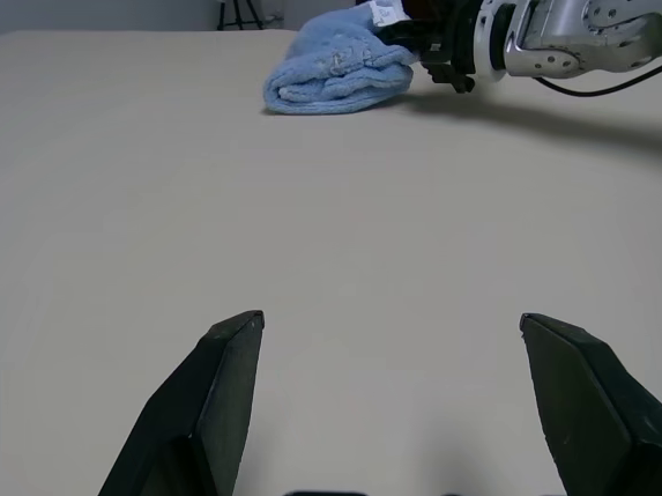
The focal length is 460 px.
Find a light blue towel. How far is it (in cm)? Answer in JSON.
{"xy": [337, 69], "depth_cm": 43.1}
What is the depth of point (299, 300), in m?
0.24
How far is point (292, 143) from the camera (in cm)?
38.9
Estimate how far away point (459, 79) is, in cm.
41.3
